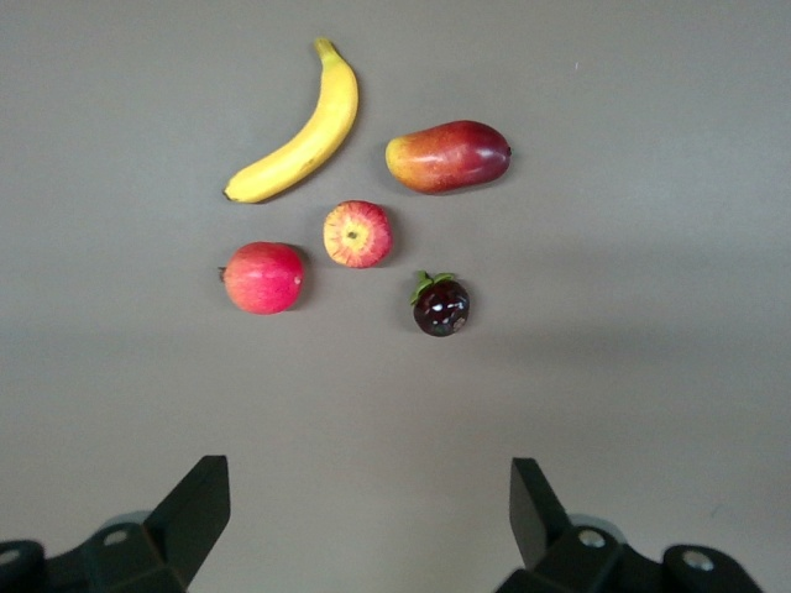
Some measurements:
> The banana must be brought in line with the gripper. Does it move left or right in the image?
Right
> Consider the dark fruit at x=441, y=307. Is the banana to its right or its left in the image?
Left
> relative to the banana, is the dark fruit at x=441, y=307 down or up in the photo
Down
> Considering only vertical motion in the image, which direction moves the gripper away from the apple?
Down
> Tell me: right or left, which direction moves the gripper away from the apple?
Right
